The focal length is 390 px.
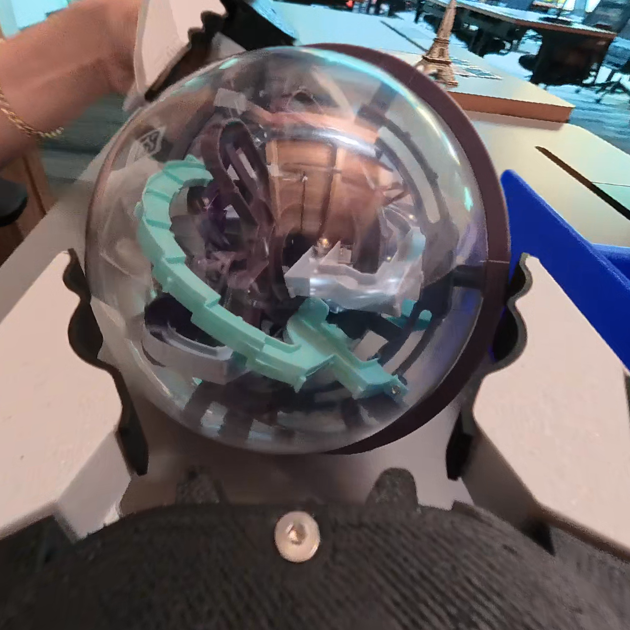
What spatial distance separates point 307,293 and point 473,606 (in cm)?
6.8

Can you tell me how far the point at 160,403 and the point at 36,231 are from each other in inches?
9.06

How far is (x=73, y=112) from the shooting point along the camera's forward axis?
0.280 m

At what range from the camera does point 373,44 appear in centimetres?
95.2

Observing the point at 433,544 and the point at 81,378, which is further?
the point at 81,378

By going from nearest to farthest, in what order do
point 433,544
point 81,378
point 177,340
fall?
point 433,544
point 81,378
point 177,340

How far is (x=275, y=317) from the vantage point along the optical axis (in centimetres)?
10.8

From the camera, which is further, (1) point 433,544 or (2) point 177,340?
(2) point 177,340

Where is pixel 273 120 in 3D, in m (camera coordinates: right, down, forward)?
(-0.012, -0.057, 0.105)

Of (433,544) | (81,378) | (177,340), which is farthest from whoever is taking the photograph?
(177,340)

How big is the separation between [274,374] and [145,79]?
0.352 feet

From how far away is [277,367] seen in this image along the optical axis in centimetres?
10.4

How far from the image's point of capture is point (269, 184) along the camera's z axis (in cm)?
10.5

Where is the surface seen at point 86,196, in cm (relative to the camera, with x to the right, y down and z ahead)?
(-19.7, -10.3, 31.2)

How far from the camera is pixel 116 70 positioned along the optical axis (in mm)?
251

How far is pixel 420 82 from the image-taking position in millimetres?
113

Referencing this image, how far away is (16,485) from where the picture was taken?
60mm

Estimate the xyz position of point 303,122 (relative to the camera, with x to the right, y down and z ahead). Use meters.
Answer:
(-0.004, -0.056, 0.105)

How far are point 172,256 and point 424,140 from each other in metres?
0.081

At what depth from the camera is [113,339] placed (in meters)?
0.121

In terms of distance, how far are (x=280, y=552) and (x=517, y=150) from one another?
2.147 feet

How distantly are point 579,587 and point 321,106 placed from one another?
11.2 centimetres
